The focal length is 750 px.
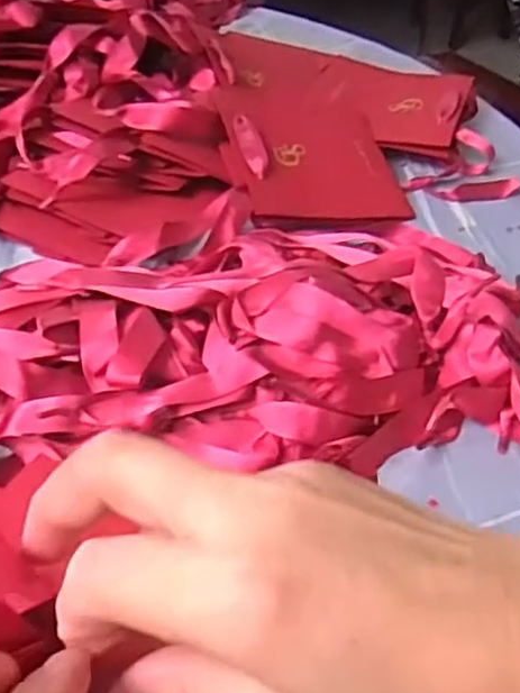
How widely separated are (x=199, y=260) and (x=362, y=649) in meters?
0.397

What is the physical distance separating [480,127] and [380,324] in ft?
1.120

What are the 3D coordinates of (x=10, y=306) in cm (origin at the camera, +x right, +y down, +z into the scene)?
(-14.5, -2.3, 44.8)

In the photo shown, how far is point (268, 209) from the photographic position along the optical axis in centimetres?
54.9

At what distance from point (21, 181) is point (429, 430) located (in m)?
0.378

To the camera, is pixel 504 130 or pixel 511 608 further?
pixel 504 130

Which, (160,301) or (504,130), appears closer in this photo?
(160,301)

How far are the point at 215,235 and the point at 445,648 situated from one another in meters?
0.415

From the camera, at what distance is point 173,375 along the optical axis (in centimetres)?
42.7

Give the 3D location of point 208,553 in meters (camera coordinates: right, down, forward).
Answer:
(-0.011, 0.043, 0.155)

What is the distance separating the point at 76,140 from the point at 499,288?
358 mm

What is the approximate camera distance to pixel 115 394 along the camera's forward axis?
0.417 meters

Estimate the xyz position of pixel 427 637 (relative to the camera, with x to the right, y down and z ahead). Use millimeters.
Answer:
(34, 59, 148)

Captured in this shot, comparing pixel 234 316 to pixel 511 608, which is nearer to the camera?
pixel 511 608

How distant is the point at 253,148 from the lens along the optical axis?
570 millimetres

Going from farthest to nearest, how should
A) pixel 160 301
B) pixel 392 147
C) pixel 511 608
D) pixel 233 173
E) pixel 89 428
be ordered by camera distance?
pixel 392 147, pixel 233 173, pixel 160 301, pixel 89 428, pixel 511 608

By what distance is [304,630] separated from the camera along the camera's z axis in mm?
145

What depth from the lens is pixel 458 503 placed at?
383 mm

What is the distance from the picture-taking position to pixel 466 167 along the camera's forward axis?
643mm

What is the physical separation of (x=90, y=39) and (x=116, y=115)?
0.378ft

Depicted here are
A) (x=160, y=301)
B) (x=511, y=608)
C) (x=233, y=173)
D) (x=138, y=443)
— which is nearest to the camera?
(x=511, y=608)

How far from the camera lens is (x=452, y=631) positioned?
14.8cm

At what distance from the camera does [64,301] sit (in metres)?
0.445
